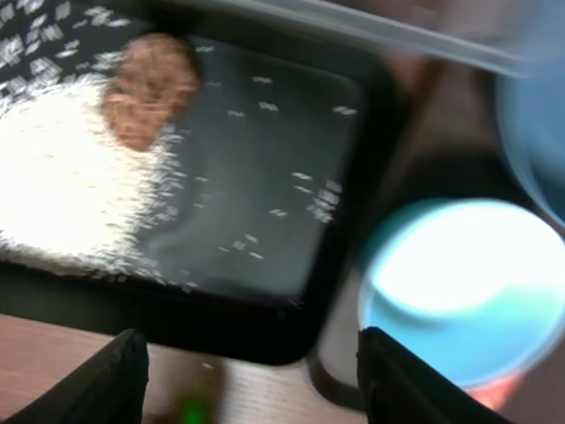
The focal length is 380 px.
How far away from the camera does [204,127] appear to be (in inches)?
8.87

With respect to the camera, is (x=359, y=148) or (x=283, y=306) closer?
(x=359, y=148)

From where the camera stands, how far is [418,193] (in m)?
0.251

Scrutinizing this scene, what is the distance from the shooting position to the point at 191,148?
22.8cm

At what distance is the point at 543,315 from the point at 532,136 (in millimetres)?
108

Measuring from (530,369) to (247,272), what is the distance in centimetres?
23.1

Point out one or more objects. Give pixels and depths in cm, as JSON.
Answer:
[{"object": "black tray", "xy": [261, 159], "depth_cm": 23.5}, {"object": "rice", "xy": [50, 177], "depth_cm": 22.5}]

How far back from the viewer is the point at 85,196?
23.0cm

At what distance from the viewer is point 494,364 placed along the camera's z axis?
0.807ft

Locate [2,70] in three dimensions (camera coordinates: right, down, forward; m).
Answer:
(-0.159, -0.081, 0.203)

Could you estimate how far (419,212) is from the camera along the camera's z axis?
22.5 cm

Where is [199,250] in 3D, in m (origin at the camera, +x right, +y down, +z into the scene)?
(-0.055, 0.025, 0.249)

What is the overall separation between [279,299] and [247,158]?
101 millimetres

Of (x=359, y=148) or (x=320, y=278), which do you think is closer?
(x=359, y=148)

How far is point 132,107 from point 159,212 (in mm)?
70

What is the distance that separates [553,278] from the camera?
9.21 inches

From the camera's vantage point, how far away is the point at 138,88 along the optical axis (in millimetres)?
195

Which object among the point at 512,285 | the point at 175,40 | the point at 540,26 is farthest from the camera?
the point at 512,285
